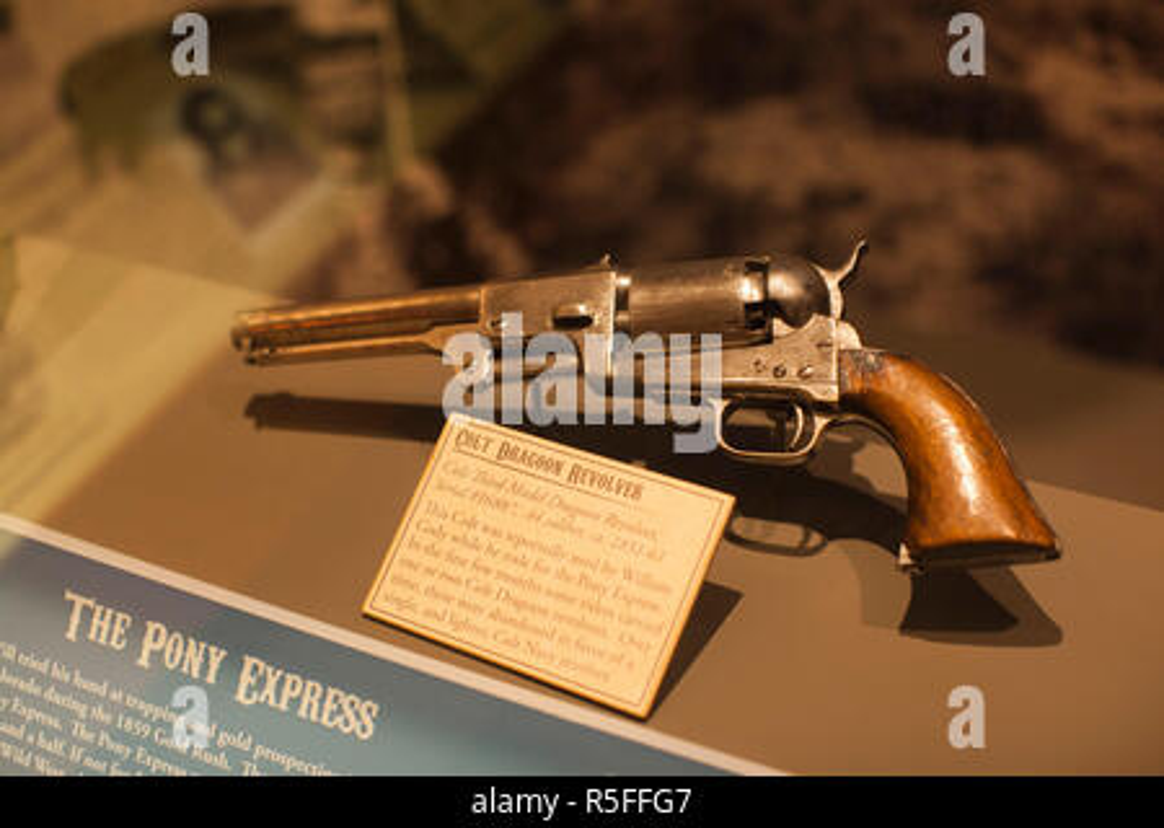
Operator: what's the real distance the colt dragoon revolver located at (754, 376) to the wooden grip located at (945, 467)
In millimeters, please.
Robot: ~94 mm
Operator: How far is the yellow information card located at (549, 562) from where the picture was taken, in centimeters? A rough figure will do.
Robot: ~60 cm
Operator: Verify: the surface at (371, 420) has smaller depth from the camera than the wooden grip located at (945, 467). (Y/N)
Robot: N
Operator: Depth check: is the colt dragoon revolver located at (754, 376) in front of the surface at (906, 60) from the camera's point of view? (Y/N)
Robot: Y
